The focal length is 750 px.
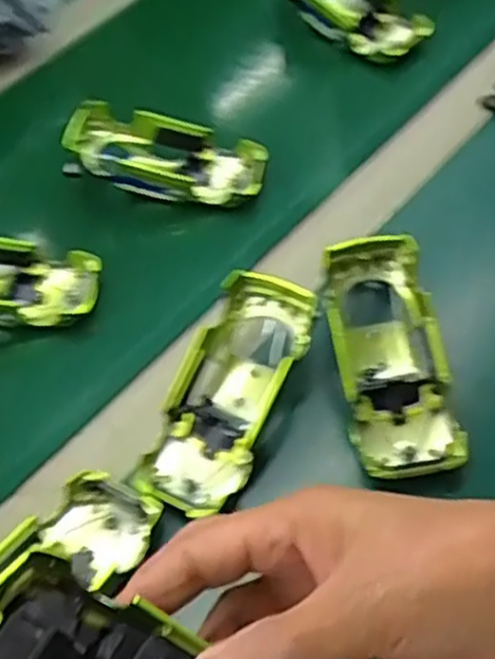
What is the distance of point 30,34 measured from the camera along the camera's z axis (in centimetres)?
62.3

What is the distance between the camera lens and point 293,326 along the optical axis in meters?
0.417

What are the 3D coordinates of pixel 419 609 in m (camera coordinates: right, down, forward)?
(0.049, 0.080, 0.212)

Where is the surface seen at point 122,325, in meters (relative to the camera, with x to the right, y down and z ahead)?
(-0.081, -0.002, 0.484)

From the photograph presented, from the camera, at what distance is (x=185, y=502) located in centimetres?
37.4

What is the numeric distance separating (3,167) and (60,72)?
104 mm

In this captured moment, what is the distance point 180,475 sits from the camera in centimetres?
39.4

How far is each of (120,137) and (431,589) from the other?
42.0 centimetres

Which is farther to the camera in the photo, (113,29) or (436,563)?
(113,29)

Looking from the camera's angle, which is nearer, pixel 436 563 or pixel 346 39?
pixel 436 563

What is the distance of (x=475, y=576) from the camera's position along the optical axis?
8.48 inches

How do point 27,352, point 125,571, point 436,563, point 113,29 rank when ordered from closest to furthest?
point 436,563, point 125,571, point 27,352, point 113,29

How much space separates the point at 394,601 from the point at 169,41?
0.721 metres

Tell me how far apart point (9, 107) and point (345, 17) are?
0.297m

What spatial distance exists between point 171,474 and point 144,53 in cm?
55.6

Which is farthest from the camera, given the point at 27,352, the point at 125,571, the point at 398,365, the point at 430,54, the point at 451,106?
the point at 430,54

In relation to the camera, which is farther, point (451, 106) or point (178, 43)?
point (178, 43)

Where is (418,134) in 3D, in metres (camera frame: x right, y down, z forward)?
(0.122, -0.139, 0.546)

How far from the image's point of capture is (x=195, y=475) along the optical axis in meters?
0.395

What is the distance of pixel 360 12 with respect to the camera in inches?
24.61

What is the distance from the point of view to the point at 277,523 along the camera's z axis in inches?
9.67

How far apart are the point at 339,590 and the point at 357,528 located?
2.4cm

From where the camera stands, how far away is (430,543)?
22.3cm
